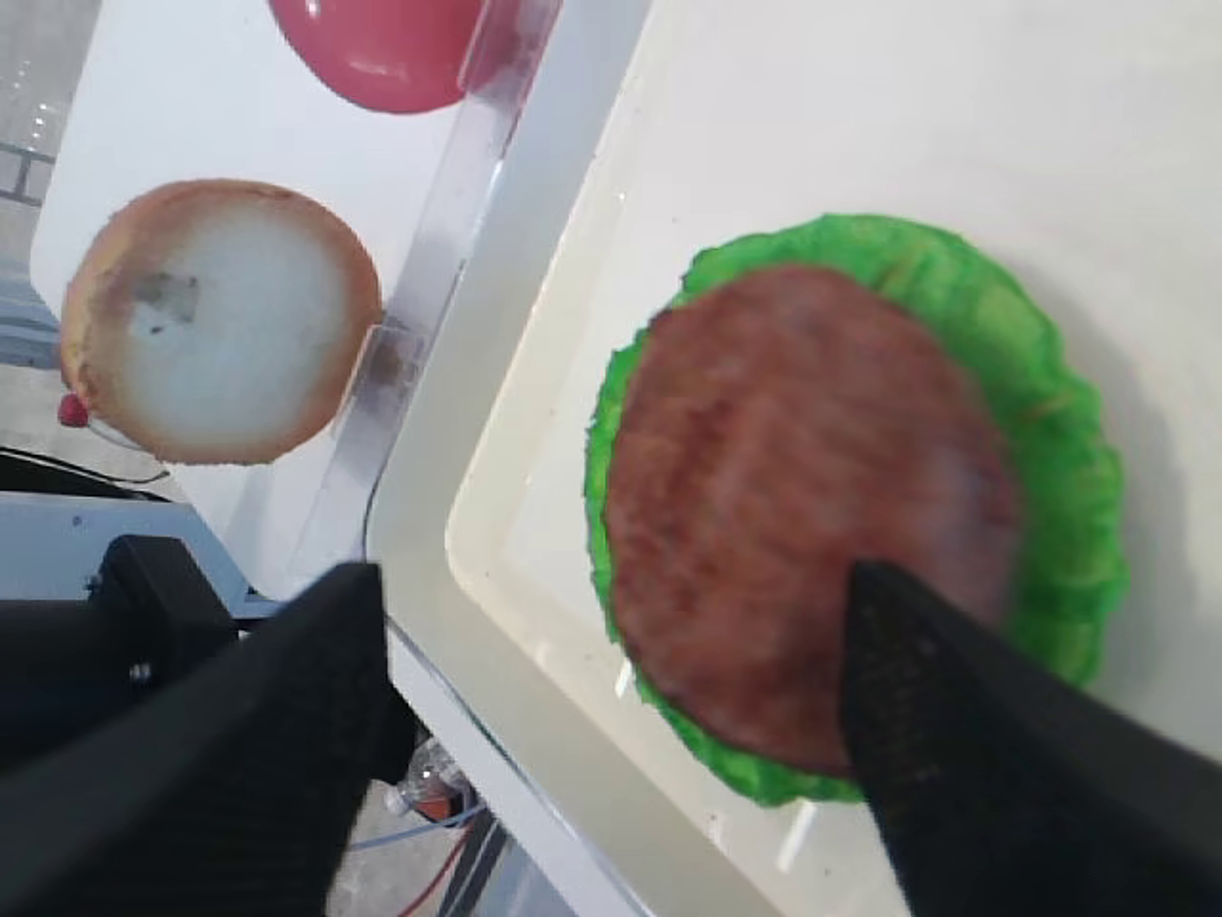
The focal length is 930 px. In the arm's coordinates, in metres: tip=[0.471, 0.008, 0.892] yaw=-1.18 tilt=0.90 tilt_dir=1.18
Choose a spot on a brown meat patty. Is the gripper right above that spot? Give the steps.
Brown meat patty: at (802, 497)
Spot straight below the gripper: (774, 622)
Error right in the image: about 0.006 m
Error up in the image: about 0.020 m
Image right, in the arm's axes = (cos(yaw), sin(yaw)) = (cos(-1.18), sin(-1.18)) = (0.381, -0.925)
Image up, in the arm's axes = (-sin(yaw), cos(yaw)) = (0.925, 0.381)
Move = error right * image right + error up * image up = 0.006 * (0.381, -0.925) + 0.020 * (0.925, 0.381) = (0.021, 0.002) m
Target = tip + move = (0.471, 0.008) + (0.021, 0.002) = (0.492, 0.010) m
Distance to move = sqrt(0.021^2 + 0.002^2) = 0.021 m
Lined up (within 0.02 m)? 0.021 >= 0.02, so no
